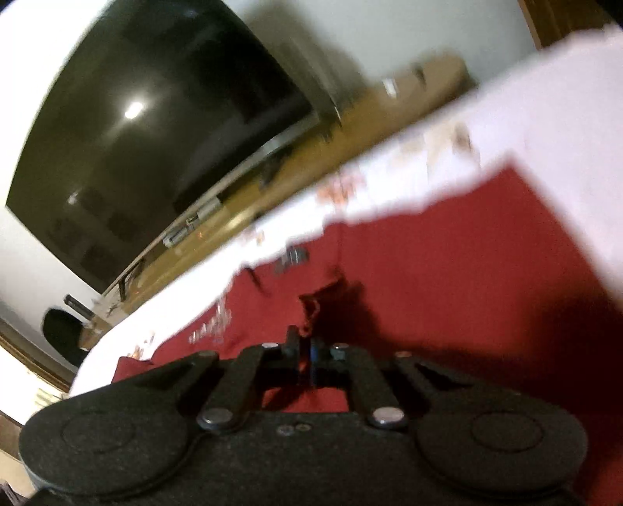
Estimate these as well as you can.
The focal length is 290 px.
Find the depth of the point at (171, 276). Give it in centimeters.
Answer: 84.6 cm.
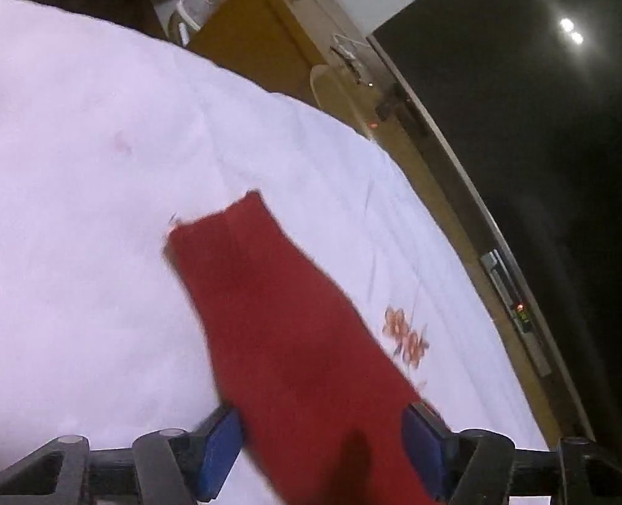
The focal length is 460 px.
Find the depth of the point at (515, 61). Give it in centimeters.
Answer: 71.6 cm.
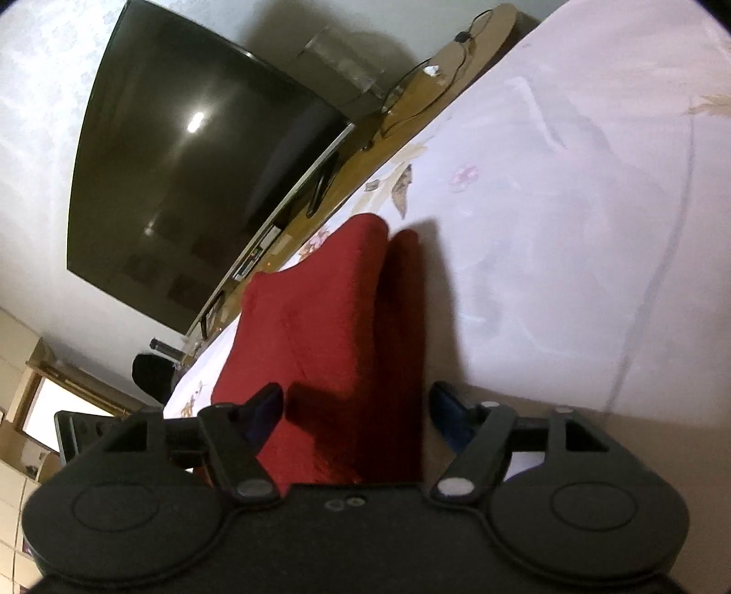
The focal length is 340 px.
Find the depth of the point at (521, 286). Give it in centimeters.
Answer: 13.8 cm.
